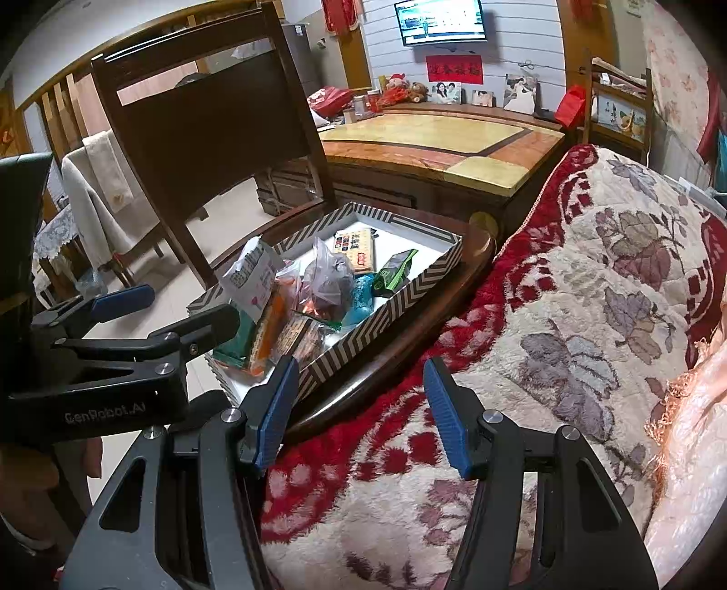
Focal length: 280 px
Q1. i need the depth for the spot at (434, 490)
Roughly is fine.
A1. Its depth is about 18 cm.

Q2. Check whether the distance from the camera to the spot at (181, 278) exceeds 300 cm. (yes/no)
A2. No

Q3. How far do you reckon the spot at (434, 490) is from the spot at (331, 90)? Roughly is fine.
A3. Close to 186 cm.

Q4. Is the spot at (331, 90) out past 300 cm from the camera? (yes/no)
A4. No

Q5. I want to know how far the spot at (545, 192) is from the camera. Roughly is fine.
A5. 43 cm.

Q6. What's the camera's distance to the spot at (571, 285)? Roughly is fine.
A6. Looks like 30 cm.

